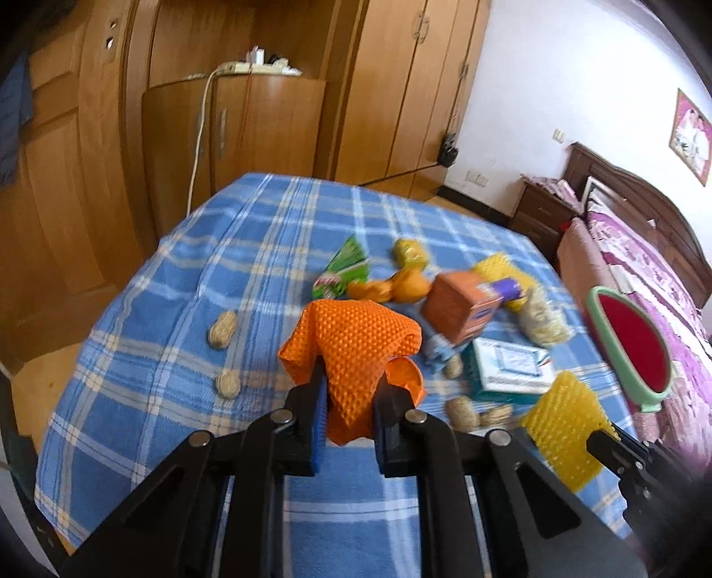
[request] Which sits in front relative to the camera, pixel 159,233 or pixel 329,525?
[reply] Pixel 329,525.
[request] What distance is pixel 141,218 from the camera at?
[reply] 793 mm.
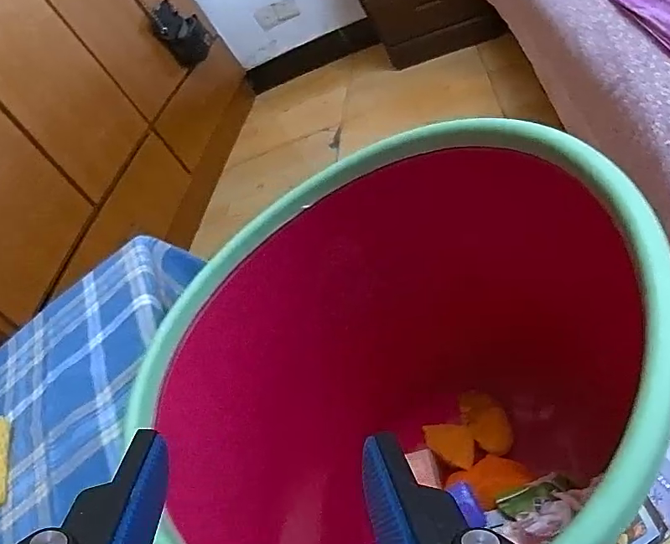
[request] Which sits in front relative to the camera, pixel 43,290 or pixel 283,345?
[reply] Pixel 283,345.
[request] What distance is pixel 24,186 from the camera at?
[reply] 990 mm.
